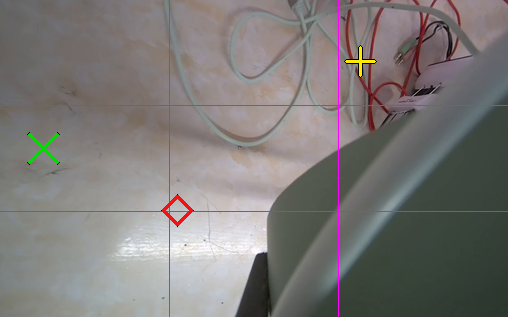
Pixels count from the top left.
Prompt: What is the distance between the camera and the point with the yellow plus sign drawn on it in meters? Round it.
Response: About 0.26 m.

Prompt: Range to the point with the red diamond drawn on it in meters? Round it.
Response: It's 0.20 m away.

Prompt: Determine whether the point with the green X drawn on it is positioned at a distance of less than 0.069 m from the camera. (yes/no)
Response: no

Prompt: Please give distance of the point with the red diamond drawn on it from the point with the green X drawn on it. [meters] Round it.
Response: Close to 0.11 m.

